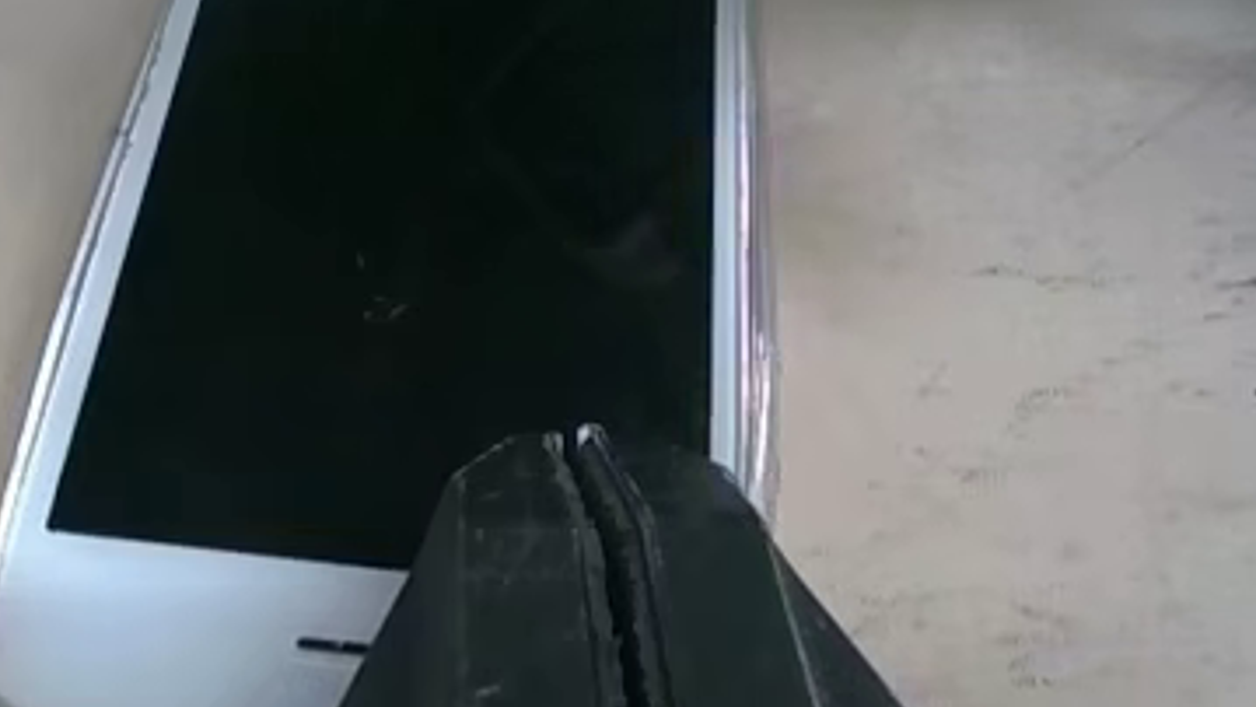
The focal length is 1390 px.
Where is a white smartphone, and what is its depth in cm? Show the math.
Location: (428, 208)
Opposite edges: (64, 297), (766, 271)
Apparent size = sqrt((766 - 64)**2 + (297 - 271)**2) = 702 px
Actual size ~ 6.4 cm
Depth = focal length * actual size / apparent size = 1390 * 6.4 / 702 = 12.7 cm
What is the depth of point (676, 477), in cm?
8.7
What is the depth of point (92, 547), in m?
0.110
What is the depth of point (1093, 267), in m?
0.135
